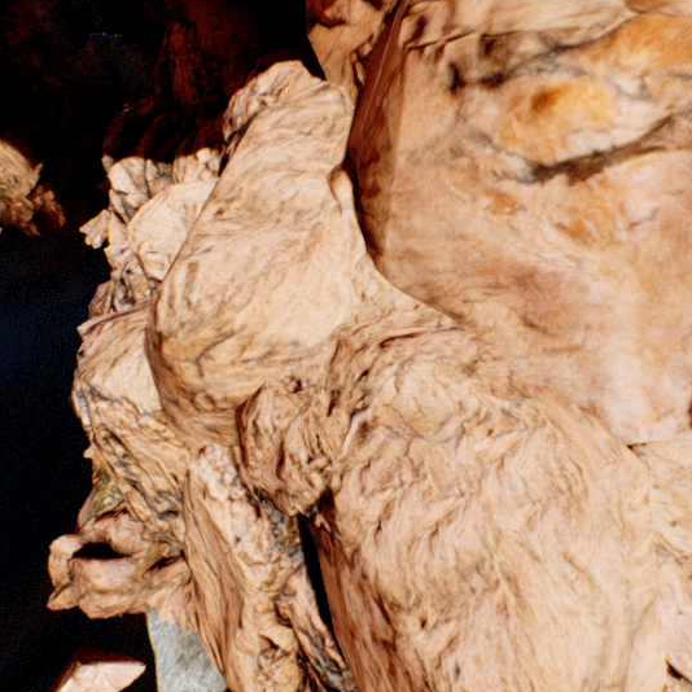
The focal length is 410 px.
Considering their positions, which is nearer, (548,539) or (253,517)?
(548,539)

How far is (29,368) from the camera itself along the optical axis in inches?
745

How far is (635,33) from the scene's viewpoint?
4331mm

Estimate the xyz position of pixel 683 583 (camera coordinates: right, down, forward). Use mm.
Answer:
(3959, 2785, 4623)

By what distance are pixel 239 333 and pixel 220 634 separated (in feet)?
25.5

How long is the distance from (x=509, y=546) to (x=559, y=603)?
0.63 m

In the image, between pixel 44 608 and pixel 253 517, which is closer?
pixel 253 517

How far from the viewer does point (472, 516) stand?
4315mm

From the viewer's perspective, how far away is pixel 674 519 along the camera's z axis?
16.2 ft

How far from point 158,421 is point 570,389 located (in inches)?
286

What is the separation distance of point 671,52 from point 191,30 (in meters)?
17.4

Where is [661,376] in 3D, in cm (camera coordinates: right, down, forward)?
(400, 38, 501)

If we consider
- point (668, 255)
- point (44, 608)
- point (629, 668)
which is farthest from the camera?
point (44, 608)

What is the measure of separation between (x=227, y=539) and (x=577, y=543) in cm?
611

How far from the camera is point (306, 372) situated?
6290mm

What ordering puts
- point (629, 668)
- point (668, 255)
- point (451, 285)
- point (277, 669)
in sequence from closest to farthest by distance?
point (629, 668), point (668, 255), point (451, 285), point (277, 669)

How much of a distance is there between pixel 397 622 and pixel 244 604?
17.5 ft

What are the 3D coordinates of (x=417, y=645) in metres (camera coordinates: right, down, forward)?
(0.70, 2.87, 3.94)

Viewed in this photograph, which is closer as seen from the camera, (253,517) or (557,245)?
(557,245)

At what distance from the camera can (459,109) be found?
5.28m

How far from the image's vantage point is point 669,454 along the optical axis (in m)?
5.23

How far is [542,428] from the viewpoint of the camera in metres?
4.62

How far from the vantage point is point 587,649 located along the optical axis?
12.0ft
